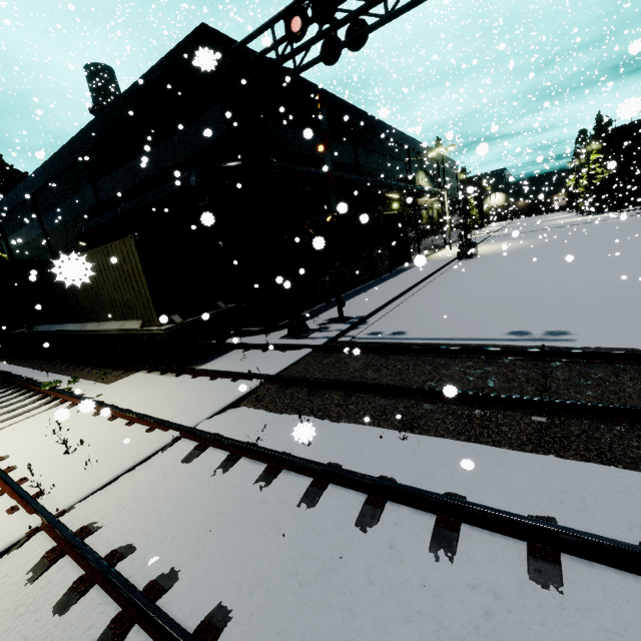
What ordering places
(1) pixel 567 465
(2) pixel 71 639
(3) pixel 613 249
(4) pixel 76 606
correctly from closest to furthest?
(2) pixel 71 639, (4) pixel 76 606, (1) pixel 567 465, (3) pixel 613 249

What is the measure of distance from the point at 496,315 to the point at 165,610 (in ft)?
34.6

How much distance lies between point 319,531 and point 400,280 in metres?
17.3

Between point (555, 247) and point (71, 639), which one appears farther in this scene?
point (555, 247)

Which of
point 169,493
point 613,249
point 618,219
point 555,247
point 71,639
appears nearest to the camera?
point 71,639

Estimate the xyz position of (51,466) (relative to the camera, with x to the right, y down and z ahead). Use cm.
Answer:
(-477, 259, 569)

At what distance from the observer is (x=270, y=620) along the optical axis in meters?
2.71

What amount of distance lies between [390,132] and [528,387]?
2490 centimetres

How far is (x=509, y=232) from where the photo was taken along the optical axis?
155ft

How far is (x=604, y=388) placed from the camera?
5242mm

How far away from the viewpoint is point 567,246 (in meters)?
22.4

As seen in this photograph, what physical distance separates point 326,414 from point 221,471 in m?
2.09

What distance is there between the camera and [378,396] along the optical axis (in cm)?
621

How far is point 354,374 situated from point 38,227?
2758 centimetres

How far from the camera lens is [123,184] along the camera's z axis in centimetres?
1645

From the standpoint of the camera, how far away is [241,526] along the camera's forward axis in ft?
12.2

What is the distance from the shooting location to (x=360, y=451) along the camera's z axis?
464 cm

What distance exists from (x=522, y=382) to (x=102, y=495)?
714 centimetres

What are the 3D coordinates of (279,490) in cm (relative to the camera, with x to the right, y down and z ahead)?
(-53, 222, 418)

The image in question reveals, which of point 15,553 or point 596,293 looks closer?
point 15,553

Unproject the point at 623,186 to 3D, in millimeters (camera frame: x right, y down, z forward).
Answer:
(44666, -19712, 47250)

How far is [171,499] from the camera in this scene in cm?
439
